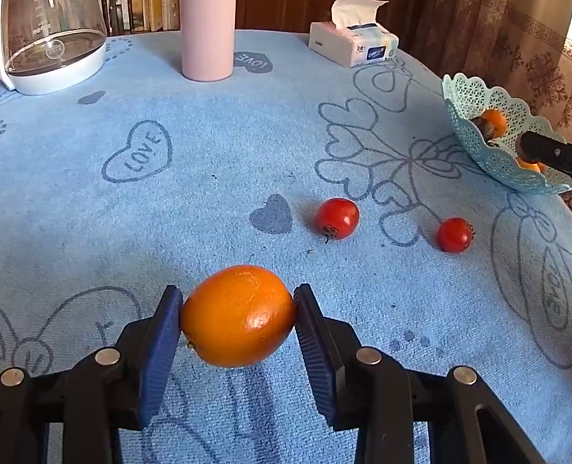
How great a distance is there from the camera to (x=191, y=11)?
0.29m

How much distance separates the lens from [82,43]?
301 millimetres

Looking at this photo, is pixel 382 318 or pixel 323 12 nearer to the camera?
pixel 382 318

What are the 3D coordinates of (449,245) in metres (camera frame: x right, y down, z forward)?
(0.124, 0.012, 0.228)

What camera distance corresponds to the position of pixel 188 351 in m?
0.16

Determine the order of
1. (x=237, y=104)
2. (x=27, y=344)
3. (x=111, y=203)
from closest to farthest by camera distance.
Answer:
(x=27, y=344), (x=111, y=203), (x=237, y=104)

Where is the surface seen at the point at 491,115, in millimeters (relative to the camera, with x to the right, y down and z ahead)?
(276, -143, 354)

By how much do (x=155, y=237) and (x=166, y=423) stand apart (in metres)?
0.12

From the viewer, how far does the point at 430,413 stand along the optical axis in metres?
0.07

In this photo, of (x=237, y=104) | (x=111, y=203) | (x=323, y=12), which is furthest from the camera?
(x=323, y=12)

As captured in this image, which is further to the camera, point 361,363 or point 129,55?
point 129,55

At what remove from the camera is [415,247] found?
0.23 metres

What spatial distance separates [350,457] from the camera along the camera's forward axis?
133mm

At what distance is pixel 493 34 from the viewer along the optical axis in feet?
2.24

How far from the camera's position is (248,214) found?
0.23m

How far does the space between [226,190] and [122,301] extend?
0.370 ft

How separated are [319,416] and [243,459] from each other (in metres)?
0.04

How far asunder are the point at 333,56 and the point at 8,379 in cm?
51.9

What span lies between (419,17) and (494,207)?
1118 millimetres

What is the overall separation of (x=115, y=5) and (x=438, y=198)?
3.990 ft

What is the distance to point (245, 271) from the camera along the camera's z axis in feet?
0.38

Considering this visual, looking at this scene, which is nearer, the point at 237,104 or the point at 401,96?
the point at 237,104

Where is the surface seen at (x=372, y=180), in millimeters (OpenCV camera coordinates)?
(75, -43, 277)
